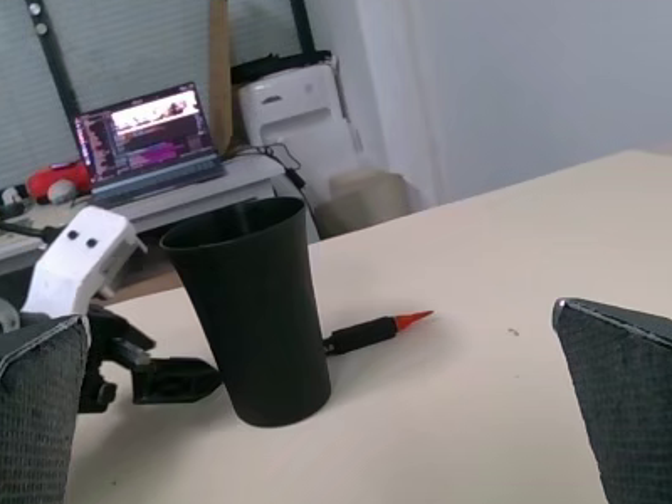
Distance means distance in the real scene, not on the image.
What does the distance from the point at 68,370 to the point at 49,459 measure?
0.045 feet

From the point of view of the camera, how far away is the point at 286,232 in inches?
13.49

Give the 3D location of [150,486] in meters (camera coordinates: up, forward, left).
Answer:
(-0.126, 0.340, 0.099)

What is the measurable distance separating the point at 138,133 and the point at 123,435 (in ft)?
4.522

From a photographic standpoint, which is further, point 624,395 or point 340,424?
point 340,424

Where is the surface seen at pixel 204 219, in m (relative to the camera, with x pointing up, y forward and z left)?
(0.019, 0.394, 0.079)

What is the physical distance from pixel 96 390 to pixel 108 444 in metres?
0.034

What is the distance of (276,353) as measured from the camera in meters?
0.356

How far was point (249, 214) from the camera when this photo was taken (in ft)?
1.327

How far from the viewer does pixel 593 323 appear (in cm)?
9.6

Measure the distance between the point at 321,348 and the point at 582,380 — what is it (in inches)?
11.31

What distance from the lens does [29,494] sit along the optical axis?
7.2 cm

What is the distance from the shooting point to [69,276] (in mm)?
359

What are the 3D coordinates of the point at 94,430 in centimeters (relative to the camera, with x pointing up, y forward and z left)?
(-11.4, 40.2, 15.4)

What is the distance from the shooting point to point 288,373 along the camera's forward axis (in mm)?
362

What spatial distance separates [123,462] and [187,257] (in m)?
0.132

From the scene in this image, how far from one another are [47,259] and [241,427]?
0.148m

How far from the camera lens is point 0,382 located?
0.068m

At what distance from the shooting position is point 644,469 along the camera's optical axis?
0.084m
